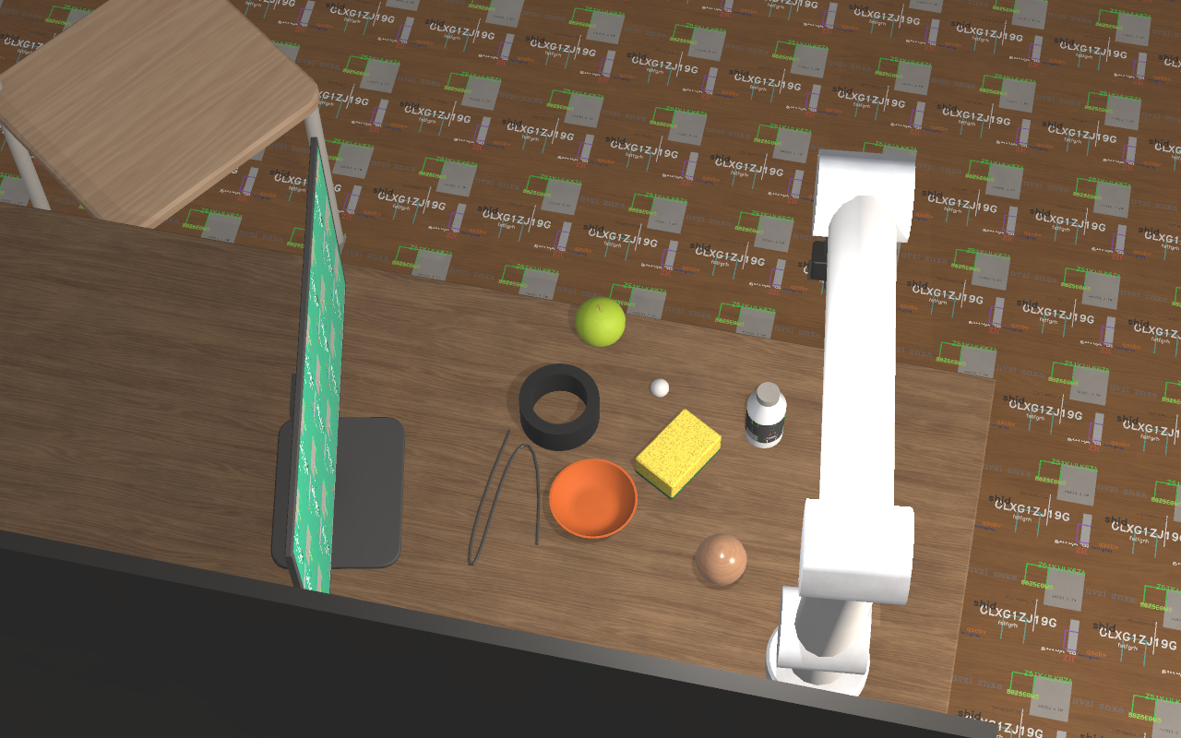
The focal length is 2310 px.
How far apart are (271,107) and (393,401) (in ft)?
3.173

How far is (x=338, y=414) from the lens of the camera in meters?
3.024

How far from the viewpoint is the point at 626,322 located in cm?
319.0

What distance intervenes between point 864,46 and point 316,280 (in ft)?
6.583

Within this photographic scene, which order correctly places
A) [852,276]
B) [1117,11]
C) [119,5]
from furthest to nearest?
[1117,11] → [119,5] → [852,276]

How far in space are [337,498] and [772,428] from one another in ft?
1.909

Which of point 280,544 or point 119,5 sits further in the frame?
point 119,5

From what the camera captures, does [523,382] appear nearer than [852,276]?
No

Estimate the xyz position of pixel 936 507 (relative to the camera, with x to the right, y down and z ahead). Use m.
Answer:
(0.456, 0.183, 3.048)

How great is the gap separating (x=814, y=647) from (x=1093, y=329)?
1.665 metres

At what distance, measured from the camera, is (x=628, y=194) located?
4.379 meters

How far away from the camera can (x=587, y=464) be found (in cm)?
305.4

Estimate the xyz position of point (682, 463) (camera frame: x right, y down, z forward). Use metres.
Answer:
(0.121, 0.124, 3.039)

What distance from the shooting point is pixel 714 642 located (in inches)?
116.49

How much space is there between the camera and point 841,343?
247.7 centimetres

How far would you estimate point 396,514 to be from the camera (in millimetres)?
3040

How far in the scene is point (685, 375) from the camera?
3148 mm
